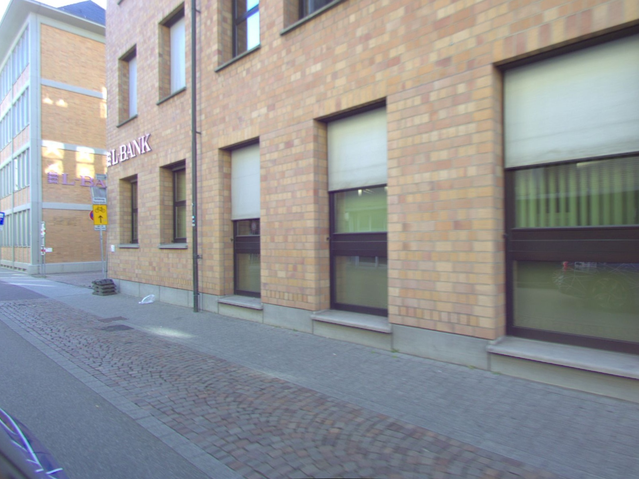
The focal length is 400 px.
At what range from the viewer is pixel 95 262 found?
23.7 metres

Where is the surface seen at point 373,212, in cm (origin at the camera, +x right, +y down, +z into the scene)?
(87, -42, 641)

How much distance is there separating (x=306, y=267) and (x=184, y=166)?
5555 mm

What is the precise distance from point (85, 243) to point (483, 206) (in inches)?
952

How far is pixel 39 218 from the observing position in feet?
71.6

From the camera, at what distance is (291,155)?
23.1ft

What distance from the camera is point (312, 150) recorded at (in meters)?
6.68

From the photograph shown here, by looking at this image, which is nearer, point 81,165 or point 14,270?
point 81,165

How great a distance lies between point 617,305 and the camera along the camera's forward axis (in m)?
4.08

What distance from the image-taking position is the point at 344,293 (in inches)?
275

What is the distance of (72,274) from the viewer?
22.4 metres

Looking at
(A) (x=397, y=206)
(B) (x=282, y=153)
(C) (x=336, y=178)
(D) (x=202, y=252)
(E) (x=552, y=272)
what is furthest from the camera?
(D) (x=202, y=252)

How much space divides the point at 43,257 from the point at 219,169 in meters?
18.4

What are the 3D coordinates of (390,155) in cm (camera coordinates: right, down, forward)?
(100, -115, 553)

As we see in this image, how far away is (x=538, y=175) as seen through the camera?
4.51 metres

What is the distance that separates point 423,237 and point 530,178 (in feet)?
4.70

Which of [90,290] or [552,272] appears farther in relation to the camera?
[90,290]

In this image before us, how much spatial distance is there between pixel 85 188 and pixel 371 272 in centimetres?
2241

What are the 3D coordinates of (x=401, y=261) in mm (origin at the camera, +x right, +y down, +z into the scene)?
(1120, 289, 5380)

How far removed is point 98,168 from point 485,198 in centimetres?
2465

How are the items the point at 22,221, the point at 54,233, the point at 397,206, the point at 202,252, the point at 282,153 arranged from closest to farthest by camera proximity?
the point at 397,206 < the point at 282,153 < the point at 202,252 < the point at 54,233 < the point at 22,221

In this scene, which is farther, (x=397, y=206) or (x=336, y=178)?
(x=336, y=178)

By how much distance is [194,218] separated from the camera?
9056mm
